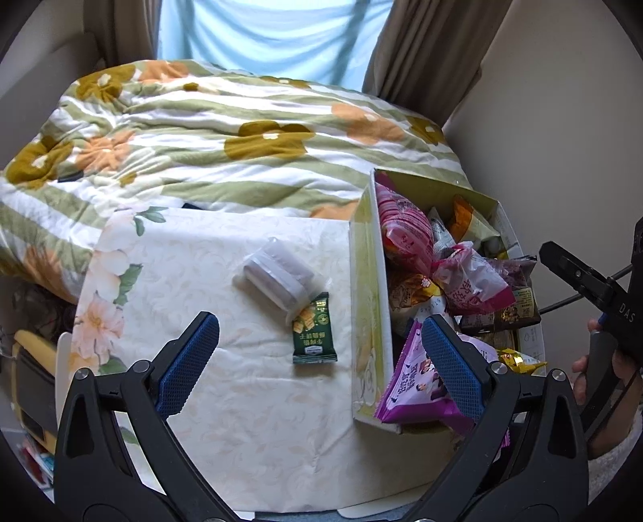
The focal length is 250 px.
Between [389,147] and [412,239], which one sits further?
[389,147]

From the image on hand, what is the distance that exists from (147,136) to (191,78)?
0.38 m

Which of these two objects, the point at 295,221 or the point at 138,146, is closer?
the point at 295,221

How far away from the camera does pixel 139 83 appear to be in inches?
26.56

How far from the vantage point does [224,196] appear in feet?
1.94

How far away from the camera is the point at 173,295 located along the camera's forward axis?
281mm

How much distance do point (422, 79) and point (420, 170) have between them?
28.12 inches

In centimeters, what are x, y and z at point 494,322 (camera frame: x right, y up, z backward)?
(21.4, -9.5, -24.3)

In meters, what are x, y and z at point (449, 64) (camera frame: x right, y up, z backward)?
(0.688, 0.980, -0.938)

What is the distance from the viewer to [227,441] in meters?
0.21

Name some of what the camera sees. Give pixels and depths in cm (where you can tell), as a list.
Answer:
- small green snack packet [314, 331]: 29.6 cm
- purple bag [418, 386]: 15.2 cm
- pink-and-white bag [470, 281]: 24.2 cm
- cardboard box [368, 289]: 26.5 cm
- striped flowered duvet [225, 133]: 72.2 cm
- clear wrapped pack [277, 277]

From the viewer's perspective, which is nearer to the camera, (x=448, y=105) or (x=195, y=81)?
(x=195, y=81)

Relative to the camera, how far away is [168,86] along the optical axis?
720 mm

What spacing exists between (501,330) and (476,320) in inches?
1.72

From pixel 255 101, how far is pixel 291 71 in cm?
58.9

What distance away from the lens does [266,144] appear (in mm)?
701

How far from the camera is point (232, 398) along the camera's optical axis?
23.9cm

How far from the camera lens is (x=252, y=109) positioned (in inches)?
30.41
